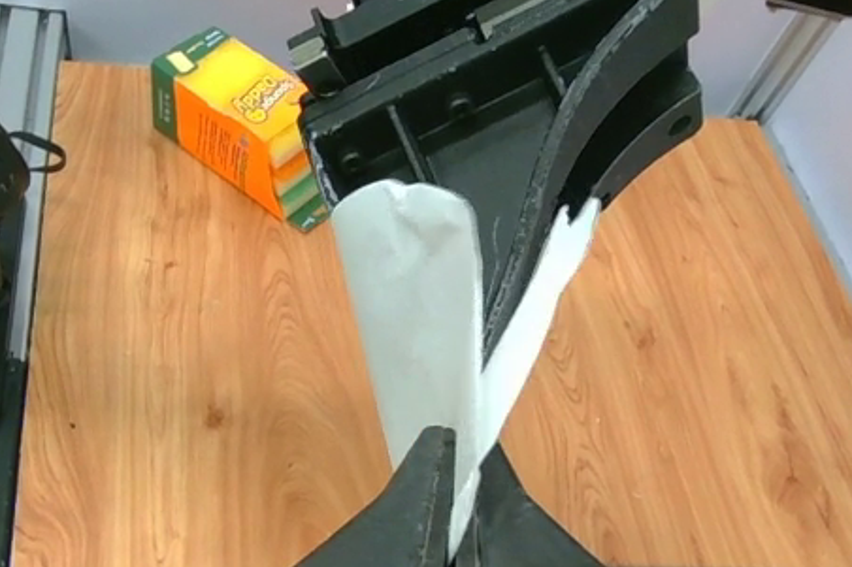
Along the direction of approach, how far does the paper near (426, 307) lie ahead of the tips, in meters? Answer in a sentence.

Only counting the approach direction, the paper is forward of the fingertip plane by 0.040 m.

